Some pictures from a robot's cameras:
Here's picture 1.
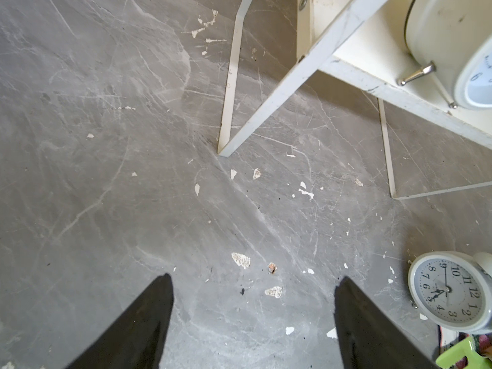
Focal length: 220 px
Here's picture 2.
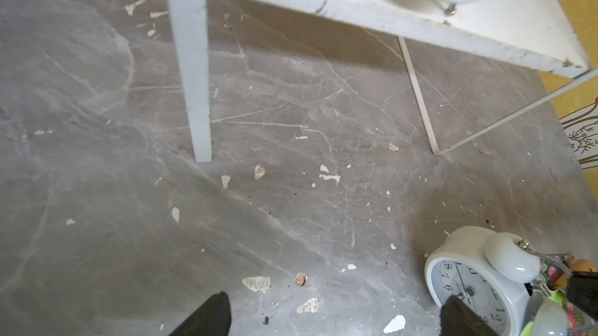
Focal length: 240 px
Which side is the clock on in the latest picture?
right
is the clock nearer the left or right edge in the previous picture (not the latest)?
right
